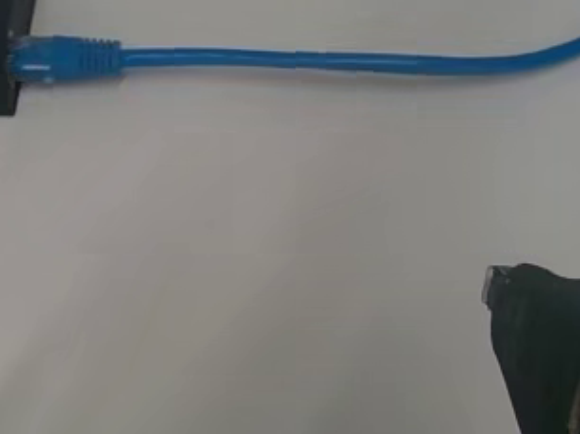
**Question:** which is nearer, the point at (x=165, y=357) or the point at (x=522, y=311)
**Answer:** point at (x=522, y=311)

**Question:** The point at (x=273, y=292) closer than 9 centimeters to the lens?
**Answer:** no

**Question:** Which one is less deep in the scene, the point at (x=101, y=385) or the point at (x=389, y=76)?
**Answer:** point at (x=101, y=385)

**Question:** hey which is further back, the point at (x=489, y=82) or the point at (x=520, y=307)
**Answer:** point at (x=489, y=82)

